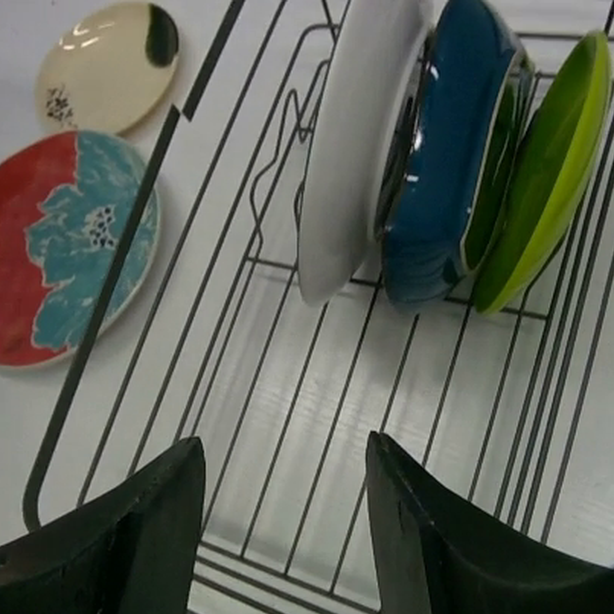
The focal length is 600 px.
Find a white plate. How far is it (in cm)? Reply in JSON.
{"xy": [383, 34], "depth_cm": 24.7}
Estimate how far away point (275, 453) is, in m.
0.39
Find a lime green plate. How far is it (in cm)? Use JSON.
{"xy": [558, 148], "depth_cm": 27.9}
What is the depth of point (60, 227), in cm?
50.2
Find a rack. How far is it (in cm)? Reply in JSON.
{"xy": [284, 384], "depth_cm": 40.3}
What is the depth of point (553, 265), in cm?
37.7
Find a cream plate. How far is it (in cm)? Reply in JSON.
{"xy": [108, 72], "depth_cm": 55.1}
